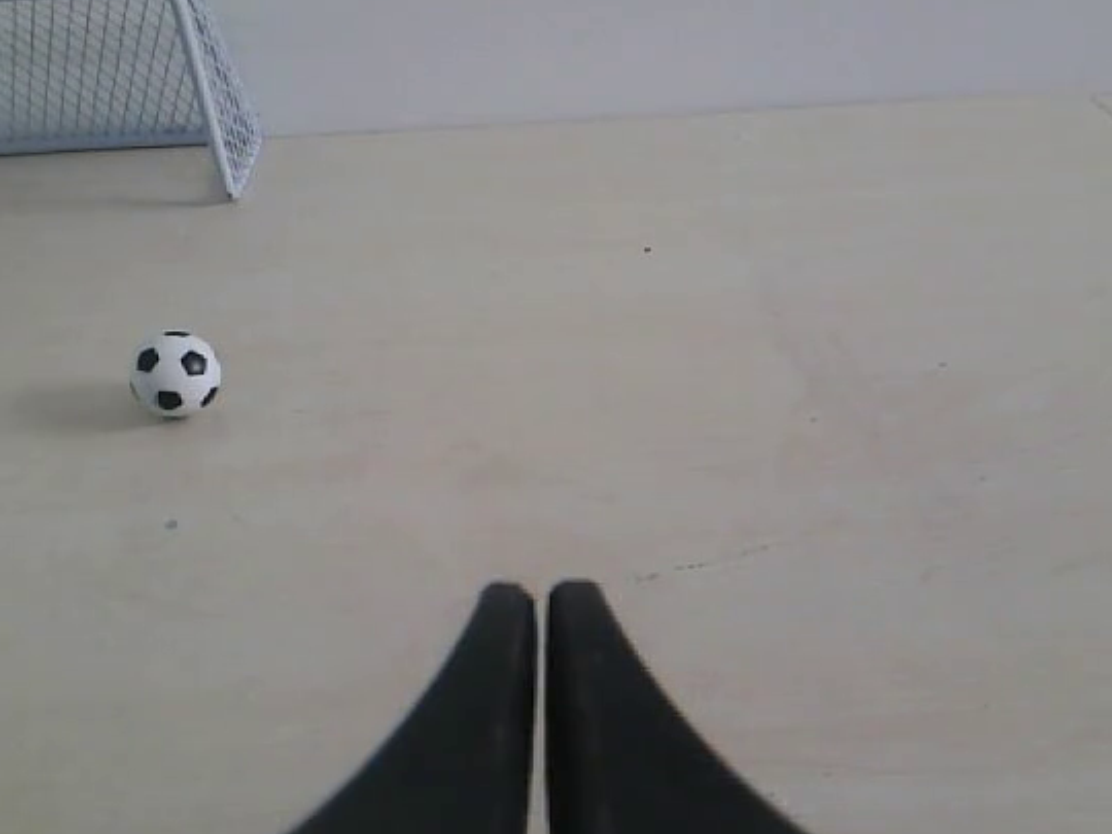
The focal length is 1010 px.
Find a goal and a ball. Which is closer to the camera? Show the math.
Goal: pixel (73, 64), depth ≈ 62.3 cm
Ball: pixel (176, 375), depth ≈ 41.1 cm
Depths: 41.1 < 62.3
Closer to the camera: ball
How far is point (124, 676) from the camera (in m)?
0.33
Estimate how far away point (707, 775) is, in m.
0.08
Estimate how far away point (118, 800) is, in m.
0.29
